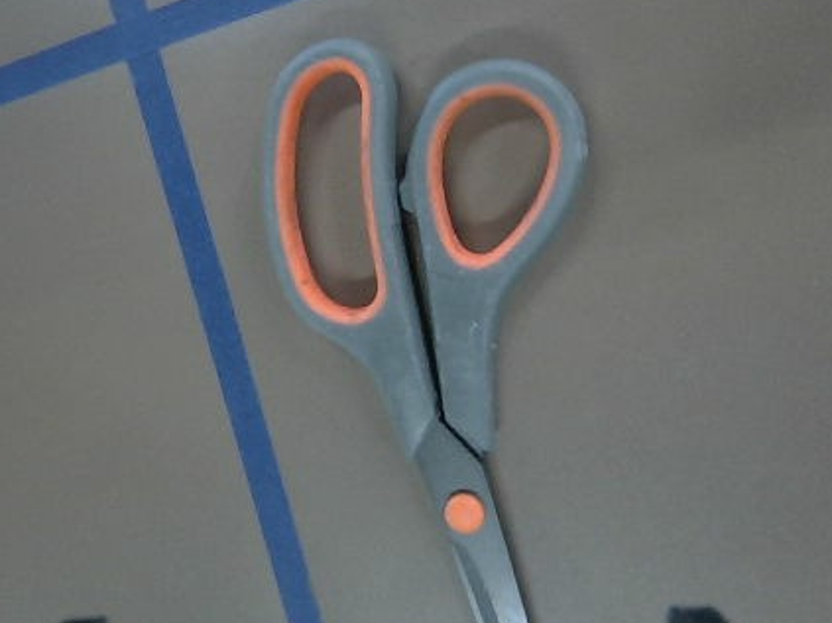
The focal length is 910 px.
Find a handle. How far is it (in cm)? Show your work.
Position in the image: (378, 333)
Endpoints: (274, 259), (401, 242)
Apparent size = √((401 − 274)² + (259 − 242)²) = 128 px
True size ≈ 3.4 cm
Distance from the camera = focal length × true size ÷ apparent size = 910 × 3.4 ÷ 128 = 24.2 cm
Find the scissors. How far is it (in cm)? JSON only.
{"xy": [431, 358], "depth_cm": 23.1}
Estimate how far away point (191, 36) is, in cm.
23.8
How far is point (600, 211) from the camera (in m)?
0.217
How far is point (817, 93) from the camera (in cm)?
20.1
